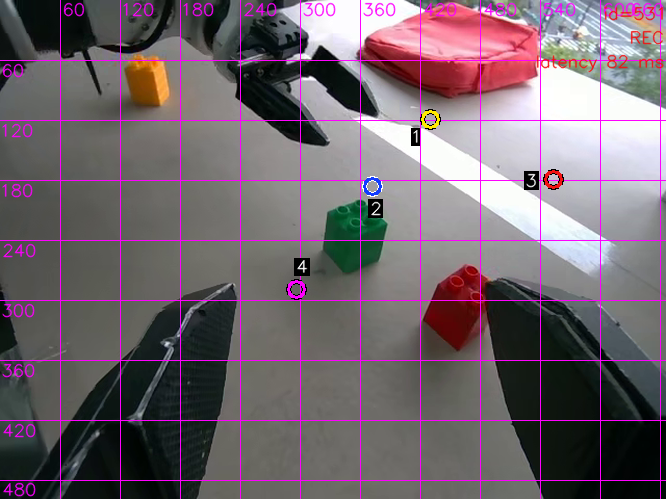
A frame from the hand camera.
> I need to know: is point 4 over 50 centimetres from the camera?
No.
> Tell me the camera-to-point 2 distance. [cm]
36.4
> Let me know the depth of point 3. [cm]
39.9
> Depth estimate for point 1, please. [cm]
47.0
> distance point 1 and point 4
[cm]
29.8
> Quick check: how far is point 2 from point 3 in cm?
18.6
